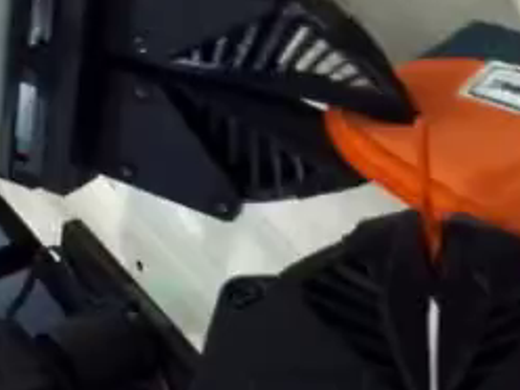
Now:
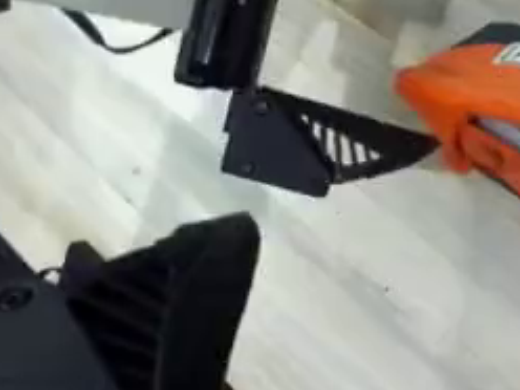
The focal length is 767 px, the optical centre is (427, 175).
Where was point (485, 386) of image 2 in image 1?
out of view
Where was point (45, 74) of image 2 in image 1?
hidden
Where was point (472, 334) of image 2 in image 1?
hidden
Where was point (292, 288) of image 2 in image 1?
hidden
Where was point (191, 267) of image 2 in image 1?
on the gripper
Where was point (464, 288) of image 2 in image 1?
hidden
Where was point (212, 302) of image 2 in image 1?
on the gripper
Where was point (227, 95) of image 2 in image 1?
hidden
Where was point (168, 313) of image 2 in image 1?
on the gripper
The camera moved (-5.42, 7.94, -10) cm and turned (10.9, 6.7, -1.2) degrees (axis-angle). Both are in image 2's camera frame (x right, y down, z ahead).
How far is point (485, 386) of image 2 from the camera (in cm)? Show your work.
Match in image 1: out of view, so can't triangulate
Depth ≈ 45.1 cm
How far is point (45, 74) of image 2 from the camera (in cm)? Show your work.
Match in image 1: hidden, so can't triangulate
Depth ≈ 63.9 cm
